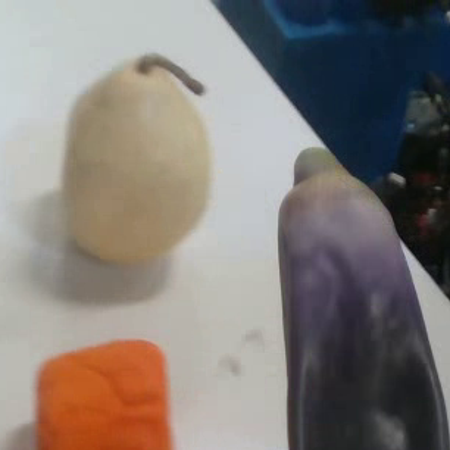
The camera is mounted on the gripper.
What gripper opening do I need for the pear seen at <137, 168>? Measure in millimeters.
59 mm
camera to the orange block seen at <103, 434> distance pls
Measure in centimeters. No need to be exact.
30 cm
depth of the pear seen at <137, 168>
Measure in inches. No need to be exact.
14 in
